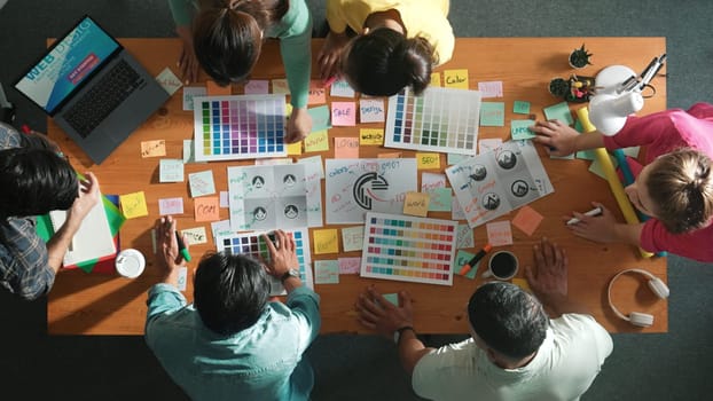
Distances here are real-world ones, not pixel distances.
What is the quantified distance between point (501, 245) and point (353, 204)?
47 cm

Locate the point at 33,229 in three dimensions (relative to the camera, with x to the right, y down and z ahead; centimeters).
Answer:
(-91, 8, 155)

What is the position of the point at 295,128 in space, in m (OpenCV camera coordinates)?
(-0.18, -0.21, 1.64)

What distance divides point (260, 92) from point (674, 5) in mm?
1904

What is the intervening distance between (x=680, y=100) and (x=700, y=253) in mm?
1119

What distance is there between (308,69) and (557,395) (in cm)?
114

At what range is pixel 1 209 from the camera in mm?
1386

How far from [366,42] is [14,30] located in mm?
1859

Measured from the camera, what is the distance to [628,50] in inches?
66.9

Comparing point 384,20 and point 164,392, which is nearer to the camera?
point 384,20

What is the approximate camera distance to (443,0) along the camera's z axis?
67.4 inches

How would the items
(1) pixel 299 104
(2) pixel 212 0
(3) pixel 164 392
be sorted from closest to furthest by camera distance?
(2) pixel 212 0
(1) pixel 299 104
(3) pixel 164 392

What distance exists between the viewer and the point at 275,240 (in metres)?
1.65

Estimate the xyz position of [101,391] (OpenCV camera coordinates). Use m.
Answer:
(-1.07, 0.80, 2.29)

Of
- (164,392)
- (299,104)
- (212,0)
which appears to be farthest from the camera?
(164,392)

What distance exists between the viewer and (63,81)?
1.64 m

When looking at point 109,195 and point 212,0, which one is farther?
point 109,195

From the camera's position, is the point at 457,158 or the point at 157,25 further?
the point at 157,25

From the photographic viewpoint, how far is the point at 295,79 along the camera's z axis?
160 cm

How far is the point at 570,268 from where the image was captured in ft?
5.48

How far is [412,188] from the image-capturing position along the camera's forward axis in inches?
66.2

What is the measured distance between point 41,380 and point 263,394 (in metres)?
1.37

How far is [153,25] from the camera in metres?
2.37
